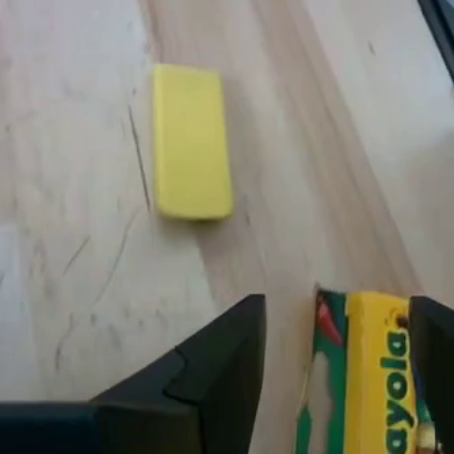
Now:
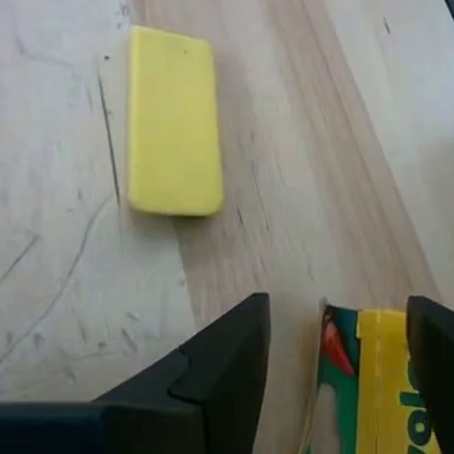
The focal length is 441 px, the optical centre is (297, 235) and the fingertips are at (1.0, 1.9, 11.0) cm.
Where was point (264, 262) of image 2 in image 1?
[268, 254]
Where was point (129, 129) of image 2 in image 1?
[155, 150]
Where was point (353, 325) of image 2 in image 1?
[341, 306]
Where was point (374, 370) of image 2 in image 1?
[360, 342]
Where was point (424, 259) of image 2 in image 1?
[404, 249]
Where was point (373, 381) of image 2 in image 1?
[359, 350]
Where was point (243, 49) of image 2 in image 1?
[245, 74]
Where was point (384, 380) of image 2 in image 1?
[367, 349]
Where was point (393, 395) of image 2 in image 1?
[375, 360]
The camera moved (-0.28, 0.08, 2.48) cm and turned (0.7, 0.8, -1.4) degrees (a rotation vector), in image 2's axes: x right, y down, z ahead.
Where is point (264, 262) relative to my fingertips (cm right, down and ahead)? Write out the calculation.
In image 1: (268, 254)
Lens distortion: small
Corrected for the turn = (268, 254) rotated by (-0.7, -0.8, 1.4) degrees = (261, 259)
Shift in x = 261 - 264 = -3 px, too small to triangulate
Estimated depth ≈ 11.6 cm
Right of the camera = (x - centre x) × depth / focal length = (264 - 297) × 11.6 / 441 = -0.9 cm
Down from the camera = (y - centre y) × depth / focal length = (262 - 235) × 11.6 / 441 = 0.7 cm
From the fingertips = (right, down, depth) - fingertips = (-0.9, 0.7, 11.6) - (1.0, 1.9, 11.0) = (-1.9, -1.2, 0.6) cm
Between the fingers? maybe
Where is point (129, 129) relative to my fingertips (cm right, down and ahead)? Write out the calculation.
In image 1: (155, 150)
Lens distortion: small
Corrected for the turn = (155, 150) rotated by (-0.7, -0.8, 1.4) degrees = (151, 152)
Shift in y = 152 - 129 = 23 px
Pixels from centre = 152 - 235 = -83 px
Depth = (focal length × move down - pixels from centre × move ahead) / shift = (441 × 0.08 - (-83) × 2.48) / 23 = (35.28 - (-205.84)) / 23 = 241.12 / 23 = 10.5 cm
Right of the camera = (x - centre x) × depth / focal length = (129 - 297) × 10.5 / 441 = -4.0 cm
Down from the camera = (y - centre y) × depth / focal length = (129 - 235) × 10.5 / 441 = -2.5 cm
From the fingertips = (right, down, depth) - fingertips = (-4.0, -2.5, 10.5) - (1.0, 1.9, 11.0) = (-5.0, -4.4, -0.5) cm
Between the fingers? no
